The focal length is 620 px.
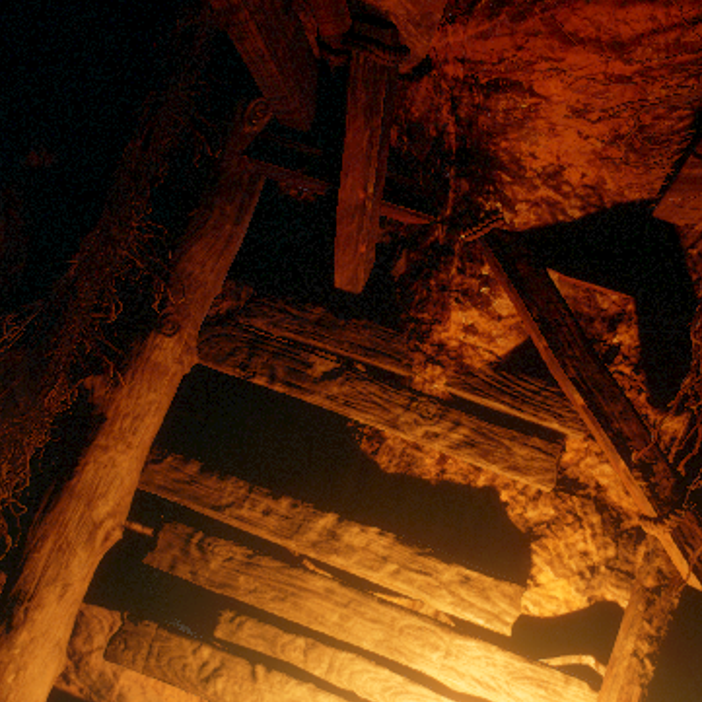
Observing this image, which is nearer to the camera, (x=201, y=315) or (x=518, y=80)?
(x=518, y=80)

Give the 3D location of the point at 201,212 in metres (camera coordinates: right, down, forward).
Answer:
(-0.70, -0.67, 3.21)

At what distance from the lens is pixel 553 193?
2.64 m

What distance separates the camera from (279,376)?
130 inches

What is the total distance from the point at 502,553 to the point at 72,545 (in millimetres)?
2026

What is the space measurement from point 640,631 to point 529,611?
59 centimetres

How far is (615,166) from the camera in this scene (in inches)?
99.9

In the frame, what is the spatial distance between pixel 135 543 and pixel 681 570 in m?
2.93

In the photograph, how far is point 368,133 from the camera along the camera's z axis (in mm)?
2759

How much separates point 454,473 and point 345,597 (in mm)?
810

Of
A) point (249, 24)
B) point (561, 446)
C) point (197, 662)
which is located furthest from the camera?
point (197, 662)

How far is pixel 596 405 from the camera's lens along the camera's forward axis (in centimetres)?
255

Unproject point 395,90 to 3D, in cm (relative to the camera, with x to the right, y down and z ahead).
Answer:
(22, -114, 276)

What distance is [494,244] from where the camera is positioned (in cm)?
277

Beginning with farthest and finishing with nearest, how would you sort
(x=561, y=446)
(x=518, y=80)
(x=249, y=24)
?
(x=561, y=446)
(x=249, y=24)
(x=518, y=80)

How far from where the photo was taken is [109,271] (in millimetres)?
3194

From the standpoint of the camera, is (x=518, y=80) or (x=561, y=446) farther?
(x=561, y=446)

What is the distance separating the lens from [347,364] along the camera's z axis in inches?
137

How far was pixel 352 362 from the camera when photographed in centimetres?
345

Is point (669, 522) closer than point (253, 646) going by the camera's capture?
Yes

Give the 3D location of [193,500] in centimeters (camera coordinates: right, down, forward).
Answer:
(-76, 76, 327)

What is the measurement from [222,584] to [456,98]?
2.52 meters

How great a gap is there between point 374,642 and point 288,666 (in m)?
0.68
